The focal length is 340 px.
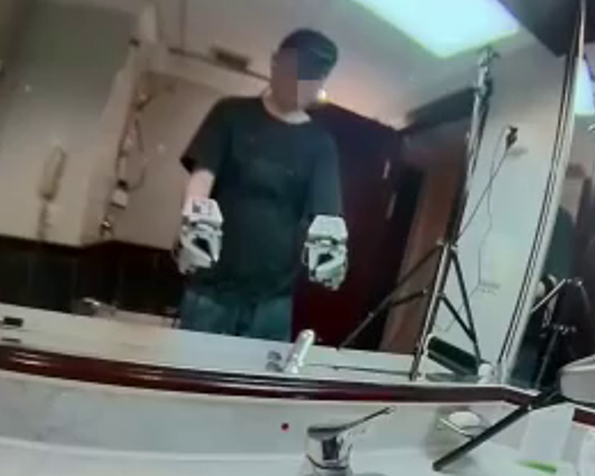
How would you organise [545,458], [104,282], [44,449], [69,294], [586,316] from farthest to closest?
[104,282]
[69,294]
[586,316]
[545,458]
[44,449]

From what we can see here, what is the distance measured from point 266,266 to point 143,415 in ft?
2.452

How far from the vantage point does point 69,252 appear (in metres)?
1.600

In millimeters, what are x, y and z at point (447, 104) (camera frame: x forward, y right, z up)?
(1726, 767, 742)

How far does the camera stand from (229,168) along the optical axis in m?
1.090

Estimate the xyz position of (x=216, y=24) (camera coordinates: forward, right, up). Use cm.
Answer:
(179.5, -45.1, 116.0)

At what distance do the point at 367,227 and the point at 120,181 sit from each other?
1503mm

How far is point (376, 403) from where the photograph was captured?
0.489 m

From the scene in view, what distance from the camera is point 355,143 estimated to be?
1904 millimetres

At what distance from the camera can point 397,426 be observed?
0.505m

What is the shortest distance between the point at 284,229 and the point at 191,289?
35.6 centimetres

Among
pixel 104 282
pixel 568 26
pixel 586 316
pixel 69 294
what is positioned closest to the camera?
pixel 586 316

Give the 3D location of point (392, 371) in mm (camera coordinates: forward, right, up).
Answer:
(957, 286, -403)

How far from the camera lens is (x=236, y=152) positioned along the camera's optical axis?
1.093 metres

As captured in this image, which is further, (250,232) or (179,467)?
(250,232)

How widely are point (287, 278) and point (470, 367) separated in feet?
2.257

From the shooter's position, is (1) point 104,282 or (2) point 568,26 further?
(1) point 104,282

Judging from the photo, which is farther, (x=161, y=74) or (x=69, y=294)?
(x=161, y=74)

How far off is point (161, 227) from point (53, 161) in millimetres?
770

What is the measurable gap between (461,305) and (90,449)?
946 mm

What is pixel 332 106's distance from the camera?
1845 mm

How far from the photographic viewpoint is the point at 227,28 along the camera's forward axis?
5.967 feet

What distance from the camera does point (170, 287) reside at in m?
2.131
